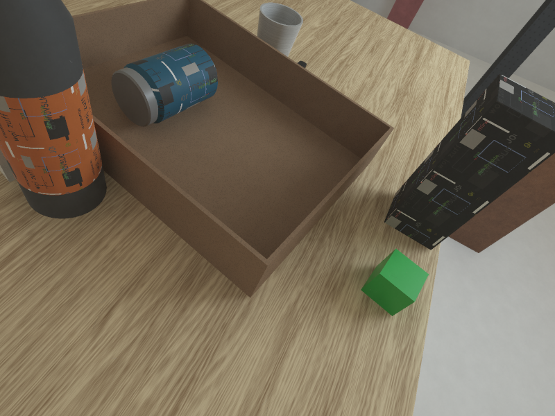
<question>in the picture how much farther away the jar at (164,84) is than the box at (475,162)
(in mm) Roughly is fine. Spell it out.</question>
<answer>Fifty-four millimetres.</answer>
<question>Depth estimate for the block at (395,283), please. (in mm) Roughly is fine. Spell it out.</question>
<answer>Three hundred fifty-eight millimetres.</answer>
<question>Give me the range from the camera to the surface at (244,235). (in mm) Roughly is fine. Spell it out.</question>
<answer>Three hundred ninety-two millimetres.</answer>
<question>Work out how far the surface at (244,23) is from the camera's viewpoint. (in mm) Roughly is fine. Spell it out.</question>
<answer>Six hundred ninety-six millimetres.</answer>
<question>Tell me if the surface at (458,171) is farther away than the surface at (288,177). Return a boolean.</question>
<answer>False</answer>
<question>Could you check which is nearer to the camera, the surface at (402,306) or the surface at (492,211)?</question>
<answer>The surface at (402,306).</answer>
